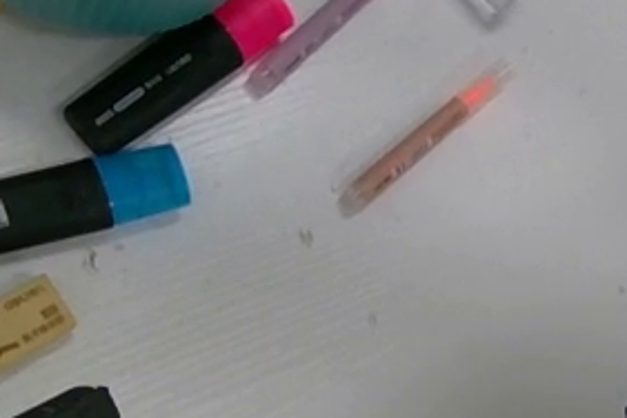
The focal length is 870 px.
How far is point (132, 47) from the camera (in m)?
0.348
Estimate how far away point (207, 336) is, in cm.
34.4
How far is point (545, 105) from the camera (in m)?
0.454
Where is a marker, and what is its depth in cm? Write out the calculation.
Position in the image: (18, 212)
Edges: (28, 174), (44, 244)
Size in the image = sqrt((44 - 28)^2 + (244 - 174)^2) = 72 px
Physical size ≈ 2.5 cm
Distance from the camera = focal length * physical size / size in the image = 870 * 2.5 / 72 = 30.2 cm
